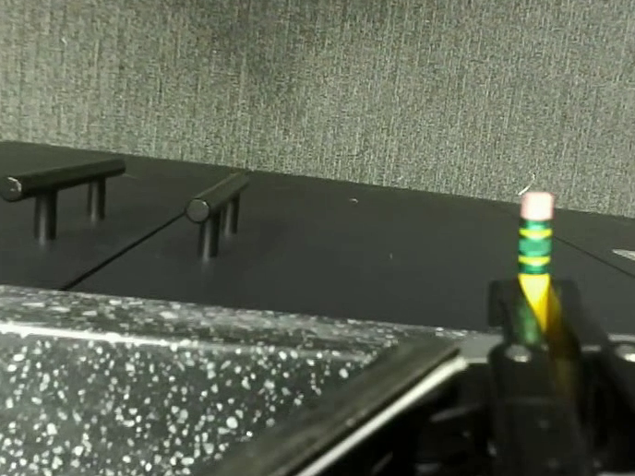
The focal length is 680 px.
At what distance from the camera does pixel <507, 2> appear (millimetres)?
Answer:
1016 mm
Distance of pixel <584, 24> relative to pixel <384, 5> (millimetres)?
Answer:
313 mm
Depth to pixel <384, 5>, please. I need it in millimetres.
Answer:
1023 mm
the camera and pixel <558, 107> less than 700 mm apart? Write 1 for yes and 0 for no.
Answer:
0
